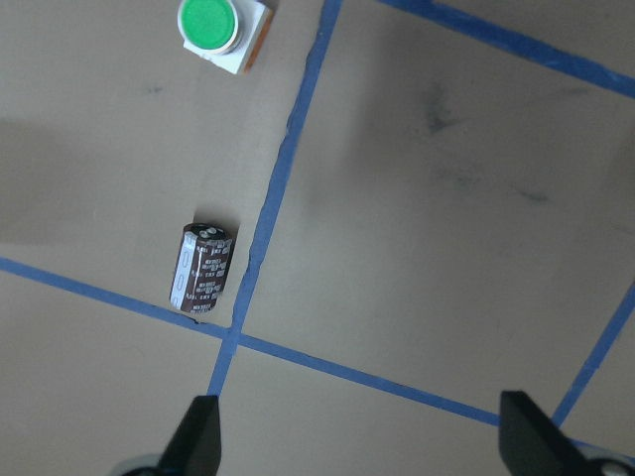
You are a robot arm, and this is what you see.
Input: If the camera turned away from the capacitor near (200, 269) by mistake, from which edge of the view would the capacitor near (200, 269) leave, left or right? Return JSON.
Output: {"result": "left"}
Input: If you kept only the pixel columns with index above width / 2, would the capacitor near (200, 269) still be visible? Return JSON.
Output: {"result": "no"}
Input: Would the green cap near (213, 24) have to move leftward in the picture to reach its centre? Return JSON.
Output: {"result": "no"}
